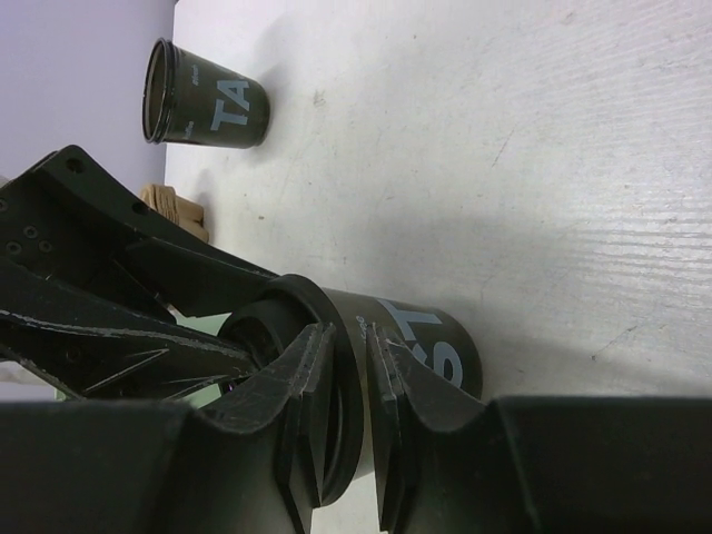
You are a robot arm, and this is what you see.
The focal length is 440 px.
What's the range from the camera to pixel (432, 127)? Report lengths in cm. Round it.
25
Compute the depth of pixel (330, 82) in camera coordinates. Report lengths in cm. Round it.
33
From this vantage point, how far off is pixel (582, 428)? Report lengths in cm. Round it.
3
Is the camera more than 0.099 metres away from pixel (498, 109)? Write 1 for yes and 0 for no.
1
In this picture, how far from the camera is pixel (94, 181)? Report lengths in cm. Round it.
20
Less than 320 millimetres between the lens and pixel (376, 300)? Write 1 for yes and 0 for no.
1
